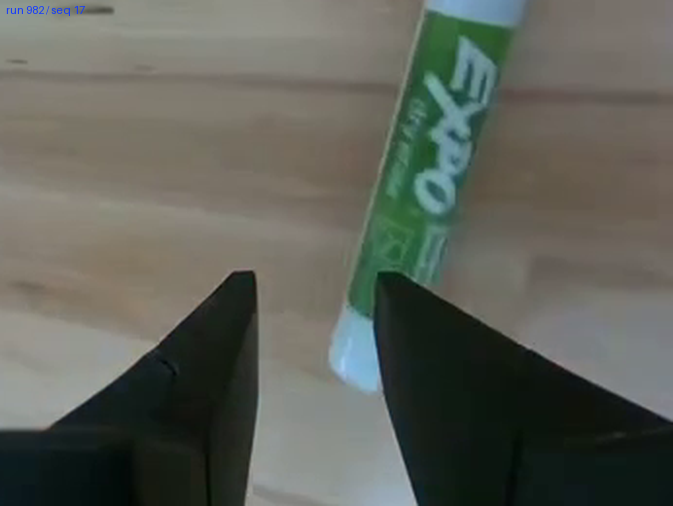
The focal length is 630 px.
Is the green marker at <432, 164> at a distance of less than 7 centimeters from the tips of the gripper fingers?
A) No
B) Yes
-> B
